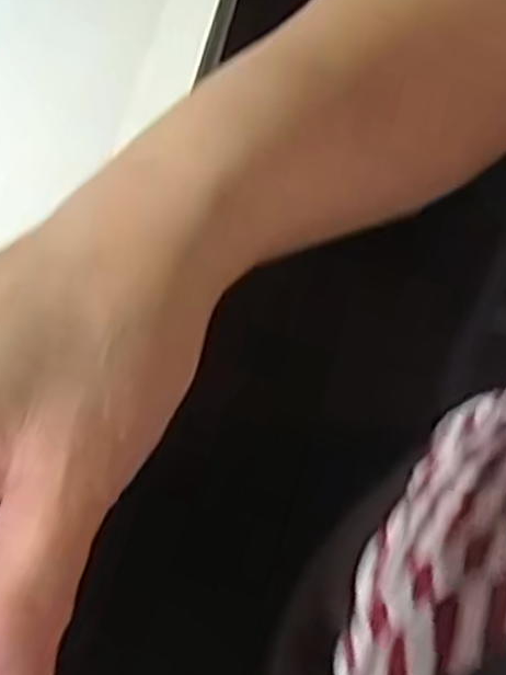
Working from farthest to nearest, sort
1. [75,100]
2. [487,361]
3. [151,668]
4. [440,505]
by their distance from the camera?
1. [487,361]
2. [151,668]
3. [75,100]
4. [440,505]

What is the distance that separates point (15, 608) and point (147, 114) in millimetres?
274

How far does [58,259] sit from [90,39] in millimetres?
250

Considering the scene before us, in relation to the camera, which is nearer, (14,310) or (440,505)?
(14,310)

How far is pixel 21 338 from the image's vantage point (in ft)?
0.553

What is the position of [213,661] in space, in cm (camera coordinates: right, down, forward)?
(-2.2, 16.1, 46.3)

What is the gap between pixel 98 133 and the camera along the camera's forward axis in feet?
1.294

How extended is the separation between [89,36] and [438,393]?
602 millimetres

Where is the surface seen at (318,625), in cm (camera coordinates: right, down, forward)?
(2.7, 12.4, 40.5)

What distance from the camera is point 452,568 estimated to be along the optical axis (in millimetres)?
310

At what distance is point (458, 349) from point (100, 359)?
0.771 metres

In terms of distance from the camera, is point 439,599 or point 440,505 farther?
point 440,505

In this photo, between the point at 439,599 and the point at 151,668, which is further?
the point at 151,668

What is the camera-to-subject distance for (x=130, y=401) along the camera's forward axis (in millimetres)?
175

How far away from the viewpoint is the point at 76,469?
6.74 inches

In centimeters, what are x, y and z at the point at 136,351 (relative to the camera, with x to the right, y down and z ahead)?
(-2.4, 0.3, 17.6)

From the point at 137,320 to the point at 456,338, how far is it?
0.762 metres

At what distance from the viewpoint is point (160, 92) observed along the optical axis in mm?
396

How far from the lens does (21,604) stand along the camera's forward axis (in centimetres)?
17.0

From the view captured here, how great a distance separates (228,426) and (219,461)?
0.063 ft

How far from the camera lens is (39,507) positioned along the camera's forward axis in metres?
0.169

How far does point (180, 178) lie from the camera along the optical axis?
19.5 cm

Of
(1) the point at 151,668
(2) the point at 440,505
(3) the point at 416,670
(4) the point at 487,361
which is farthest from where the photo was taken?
(4) the point at 487,361
